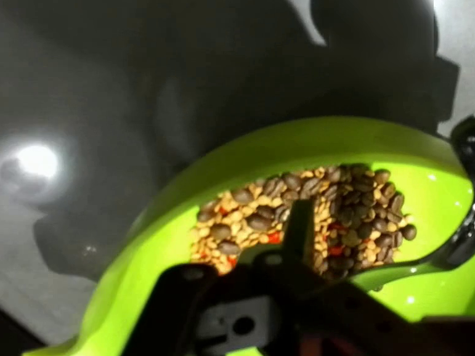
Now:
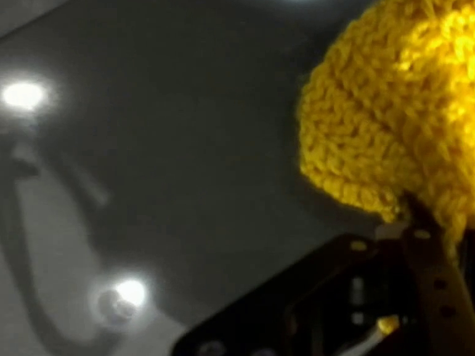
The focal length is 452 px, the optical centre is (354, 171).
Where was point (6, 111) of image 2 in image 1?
out of view
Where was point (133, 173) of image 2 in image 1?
out of view
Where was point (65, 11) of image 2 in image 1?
out of view
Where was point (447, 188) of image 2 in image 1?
moved
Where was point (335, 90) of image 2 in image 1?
out of view
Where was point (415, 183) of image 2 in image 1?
moved
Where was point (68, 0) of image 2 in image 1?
out of view
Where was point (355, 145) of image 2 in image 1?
out of view
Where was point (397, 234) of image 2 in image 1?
on the gripper
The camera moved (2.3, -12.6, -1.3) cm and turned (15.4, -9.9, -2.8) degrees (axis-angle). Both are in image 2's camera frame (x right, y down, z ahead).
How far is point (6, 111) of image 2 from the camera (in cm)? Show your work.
Match in image 1: out of view, so can't triangulate
Depth ~ 19.3 cm
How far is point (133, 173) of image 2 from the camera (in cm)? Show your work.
Match in image 1: out of view, so can't triangulate
Depth ~ 19.8 cm
